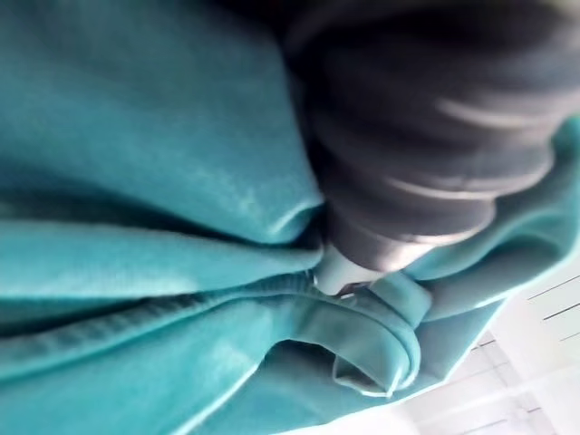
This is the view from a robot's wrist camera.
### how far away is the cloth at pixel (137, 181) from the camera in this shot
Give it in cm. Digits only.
6.3

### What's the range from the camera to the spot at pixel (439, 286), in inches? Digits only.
4.0

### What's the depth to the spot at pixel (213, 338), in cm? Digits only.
9.0

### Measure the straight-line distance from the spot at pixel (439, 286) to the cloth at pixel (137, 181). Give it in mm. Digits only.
102

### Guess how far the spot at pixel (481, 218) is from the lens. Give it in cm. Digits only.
6.3

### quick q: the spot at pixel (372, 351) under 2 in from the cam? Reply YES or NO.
NO

